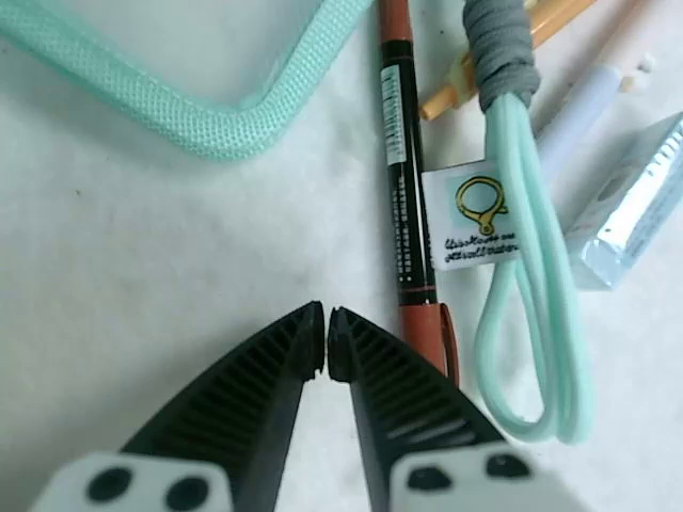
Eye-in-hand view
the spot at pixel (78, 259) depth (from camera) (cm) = 15.5
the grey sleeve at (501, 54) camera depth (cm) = 13.8
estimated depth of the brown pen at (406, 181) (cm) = 15.6
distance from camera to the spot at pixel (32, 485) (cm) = 14.8
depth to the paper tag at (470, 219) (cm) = 15.0
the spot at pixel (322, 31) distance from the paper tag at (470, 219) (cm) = 7.6
